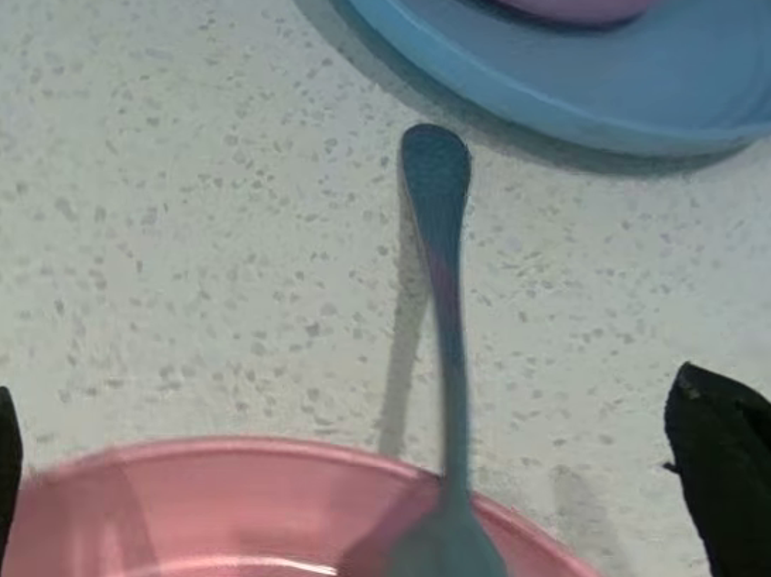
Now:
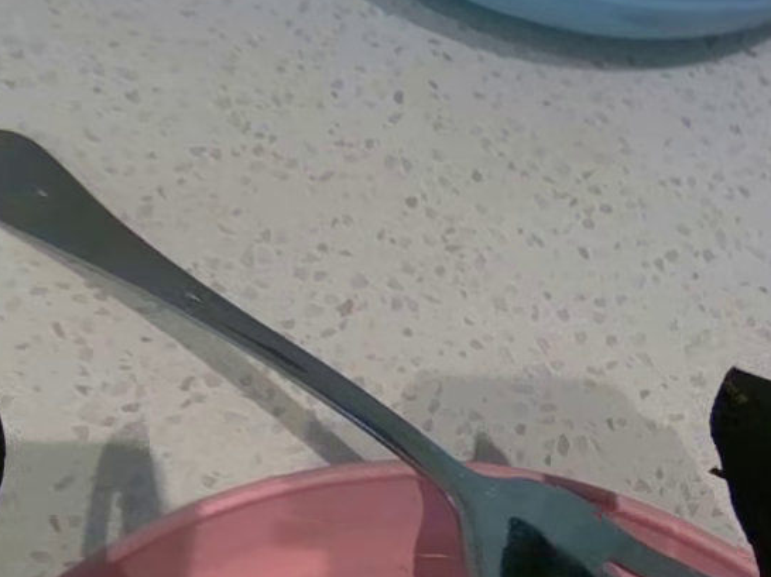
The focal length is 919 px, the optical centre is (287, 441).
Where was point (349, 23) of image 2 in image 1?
[349, 94]
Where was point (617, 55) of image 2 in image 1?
[574, 161]
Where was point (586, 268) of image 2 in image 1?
[523, 331]
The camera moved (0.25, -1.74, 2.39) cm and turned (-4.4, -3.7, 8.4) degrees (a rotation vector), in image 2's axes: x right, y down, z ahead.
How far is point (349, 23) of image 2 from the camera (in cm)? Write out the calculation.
Match in image 1: (349, 94)
Lens distortion: small
Without the rotation = (349, 94) rotated by (4.4, 3.7, -8.4) degrees = (353, -1)
Disparity in y = -1 - 23 = -24 px
Pixels from centre = -1 - 441 = -442 px
Depth = (focal length · move down - pixels from centre · move ahead) / disparity = (919 · (-1.74) - (-442) · 2.39) / (-24) = (-1599.06 - (-1056.38)) / (-24) = -542.68 / (-24) = 22.6 cm
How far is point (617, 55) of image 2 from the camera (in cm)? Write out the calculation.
Match in image 1: (574, 161)
Lens distortion: small
Without the rotation = (574, 161) rotated by (4.4, 3.7, -8.4) degrees = (598, 29)
Disparity in y = 29 - 55 = -26 px
Pixels from centre = 29 - 441 = -412 px
Depth = (focal length · move down - pixels from centre · move ahead) / disparity = (919 · (-1.74) - (-412) · 2.39) / (-26) = (-1599.06 - (-984.68)) / (-26) = -614.38 / (-26) = 23.6 cm
